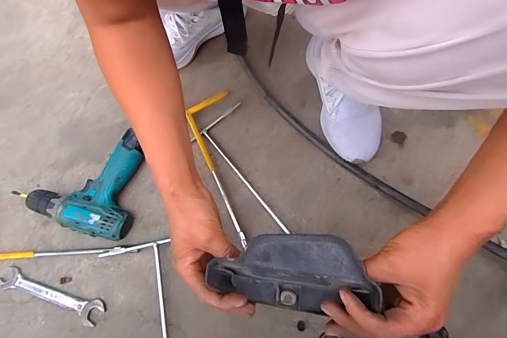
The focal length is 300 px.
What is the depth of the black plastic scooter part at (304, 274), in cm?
30.9
